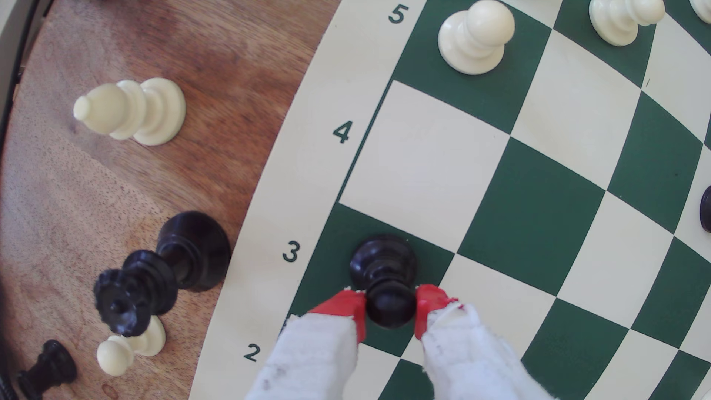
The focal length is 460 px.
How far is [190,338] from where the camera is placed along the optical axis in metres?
0.136

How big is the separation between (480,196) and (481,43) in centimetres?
4.6

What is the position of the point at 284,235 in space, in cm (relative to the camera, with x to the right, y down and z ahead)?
(-2.5, 0.7, 12.9)

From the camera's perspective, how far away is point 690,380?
0.140 m

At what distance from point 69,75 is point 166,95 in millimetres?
53

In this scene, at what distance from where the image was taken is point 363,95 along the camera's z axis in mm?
123

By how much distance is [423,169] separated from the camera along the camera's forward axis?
0.413 feet

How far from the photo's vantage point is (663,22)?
116mm

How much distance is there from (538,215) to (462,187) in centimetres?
2.5

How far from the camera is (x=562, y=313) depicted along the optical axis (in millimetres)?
133

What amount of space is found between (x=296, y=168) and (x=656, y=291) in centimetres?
13.0

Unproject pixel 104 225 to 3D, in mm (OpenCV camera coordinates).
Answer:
(-91, 6, 130)

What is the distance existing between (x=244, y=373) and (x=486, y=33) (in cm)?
12.4

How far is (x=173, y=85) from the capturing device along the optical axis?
0.391ft

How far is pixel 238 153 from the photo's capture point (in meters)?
0.126

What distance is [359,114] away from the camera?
4.86 inches

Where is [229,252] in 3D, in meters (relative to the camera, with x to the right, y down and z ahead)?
(-0.043, 0.013, 0.130)

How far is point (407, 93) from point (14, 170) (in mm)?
158
